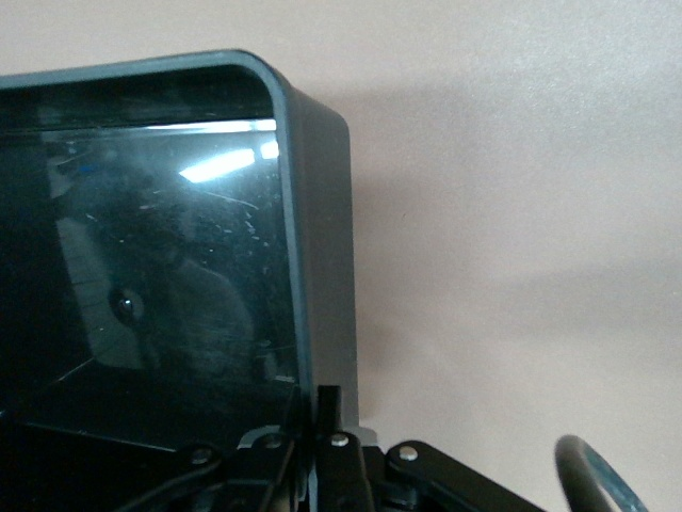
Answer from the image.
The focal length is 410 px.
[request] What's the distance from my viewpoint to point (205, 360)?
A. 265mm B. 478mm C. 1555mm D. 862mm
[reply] A
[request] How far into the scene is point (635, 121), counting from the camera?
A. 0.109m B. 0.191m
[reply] B
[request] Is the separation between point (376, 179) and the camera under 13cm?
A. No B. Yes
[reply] A
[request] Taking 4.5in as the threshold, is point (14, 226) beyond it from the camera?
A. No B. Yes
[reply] B
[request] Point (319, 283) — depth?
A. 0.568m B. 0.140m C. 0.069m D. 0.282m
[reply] B
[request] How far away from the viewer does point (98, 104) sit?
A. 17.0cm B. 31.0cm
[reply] A
